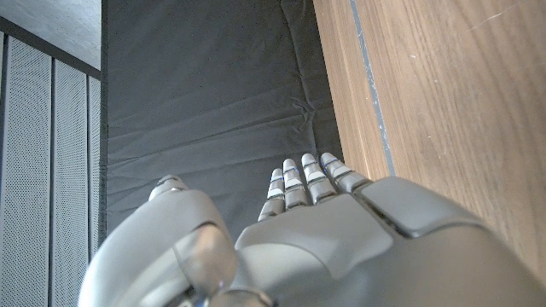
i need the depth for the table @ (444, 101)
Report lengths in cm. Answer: 18 cm
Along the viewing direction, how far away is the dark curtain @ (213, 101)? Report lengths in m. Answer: 0.66 m
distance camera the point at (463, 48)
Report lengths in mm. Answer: 150 mm
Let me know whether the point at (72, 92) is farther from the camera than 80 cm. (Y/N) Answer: Y
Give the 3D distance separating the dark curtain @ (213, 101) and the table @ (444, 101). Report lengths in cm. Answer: 62 cm
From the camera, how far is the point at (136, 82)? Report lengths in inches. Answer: 29 in
